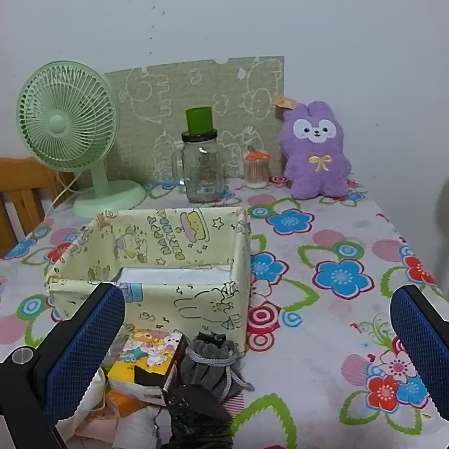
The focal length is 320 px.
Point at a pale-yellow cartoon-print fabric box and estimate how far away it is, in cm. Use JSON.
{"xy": [211, 237], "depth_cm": 39.9}
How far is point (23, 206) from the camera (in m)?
0.76
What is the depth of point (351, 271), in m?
0.42
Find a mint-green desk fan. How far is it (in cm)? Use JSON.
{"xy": [69, 118], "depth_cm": 48.6}
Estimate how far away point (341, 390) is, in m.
0.25
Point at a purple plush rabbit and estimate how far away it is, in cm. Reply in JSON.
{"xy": [318, 168], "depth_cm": 62.3}
